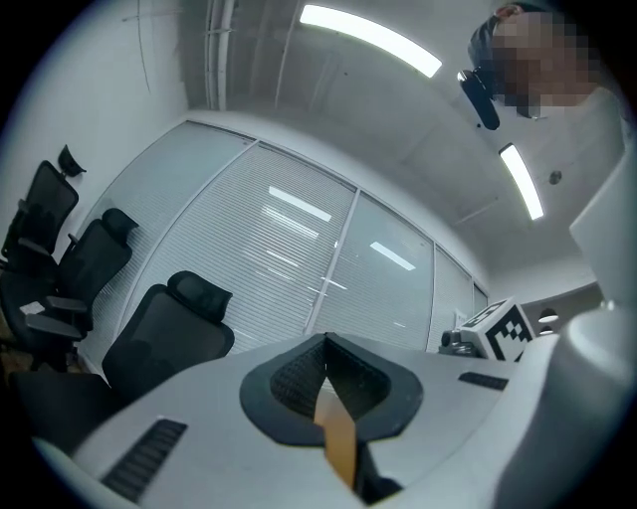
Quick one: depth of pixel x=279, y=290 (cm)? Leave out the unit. 83.6
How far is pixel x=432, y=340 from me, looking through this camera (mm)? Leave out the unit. 1069
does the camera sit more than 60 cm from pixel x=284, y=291 Yes.
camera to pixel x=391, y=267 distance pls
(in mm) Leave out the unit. 1153
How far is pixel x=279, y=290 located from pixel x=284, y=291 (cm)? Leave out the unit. 2.9
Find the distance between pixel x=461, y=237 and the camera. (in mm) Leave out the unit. 1867
